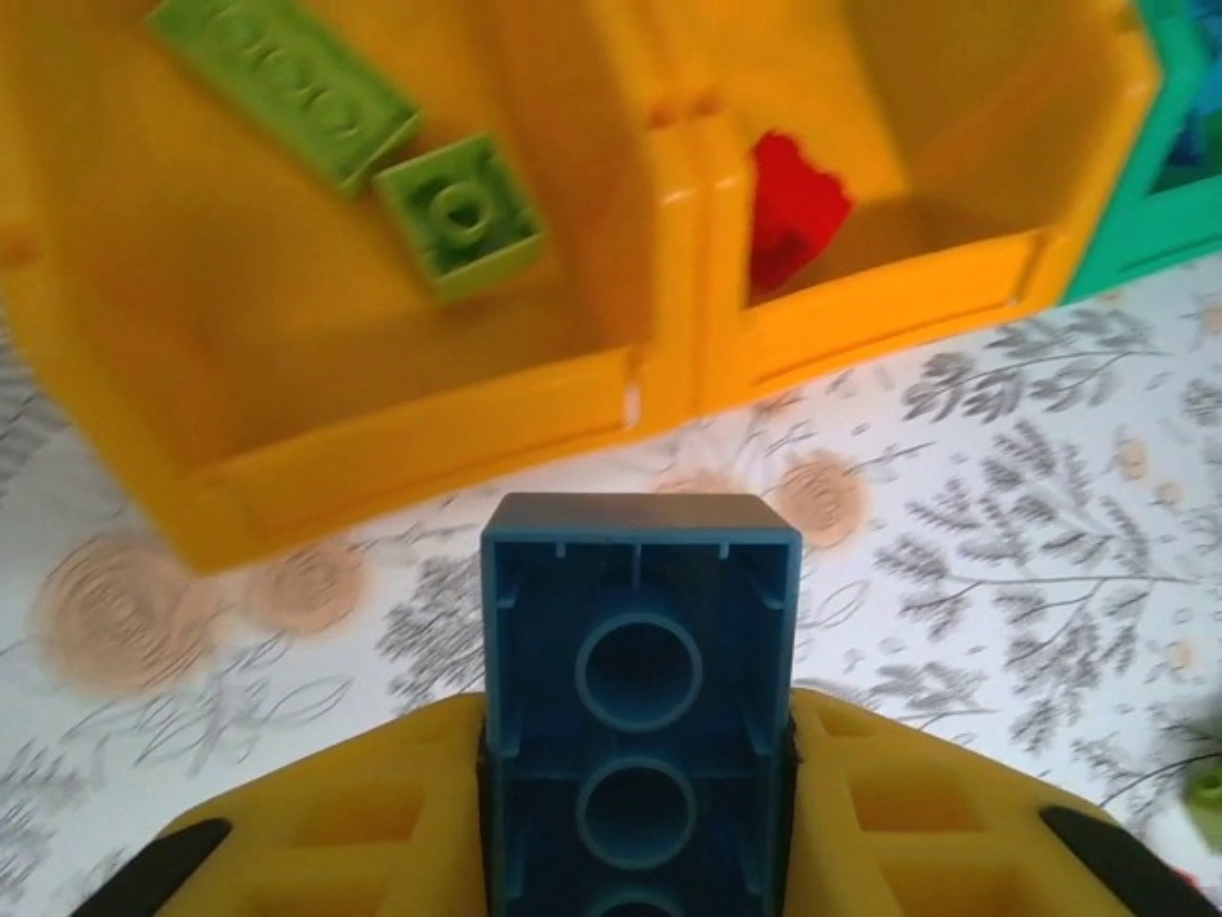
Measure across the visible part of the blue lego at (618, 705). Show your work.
Real size ≈ 3.1 cm
Edges: (489, 705), (787, 705)
Size in pixels = 787 − 489 = 298 px
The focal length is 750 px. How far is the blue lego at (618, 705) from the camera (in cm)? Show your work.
Distance = focal length × real size ÷ size in pixels = 750 × 3.1 ÷ 298 = 7.8 cm
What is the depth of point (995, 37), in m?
0.20
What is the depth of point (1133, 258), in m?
0.22
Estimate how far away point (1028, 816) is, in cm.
6.2
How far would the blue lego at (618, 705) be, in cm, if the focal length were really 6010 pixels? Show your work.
Distance = focal length × real size ÷ size in pixels = 6010 × 3.1 ÷ 298 = 62.5 cm
